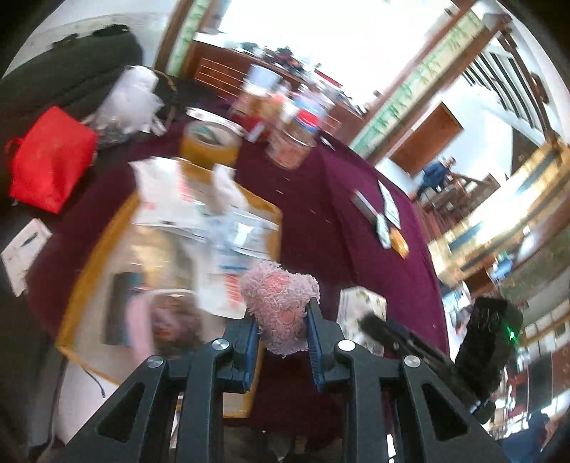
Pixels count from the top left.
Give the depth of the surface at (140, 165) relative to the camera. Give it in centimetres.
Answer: Approximately 20.9 centimetres.
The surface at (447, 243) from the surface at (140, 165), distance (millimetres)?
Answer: Approximately 2652 millimetres.
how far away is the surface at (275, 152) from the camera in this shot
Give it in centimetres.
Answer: Approximately 45.5 centimetres.
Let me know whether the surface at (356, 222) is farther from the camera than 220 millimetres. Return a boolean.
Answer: True
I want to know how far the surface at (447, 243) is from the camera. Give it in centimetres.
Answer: Approximately 192.4 centimetres.
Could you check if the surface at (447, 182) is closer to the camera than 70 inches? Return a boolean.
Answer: False
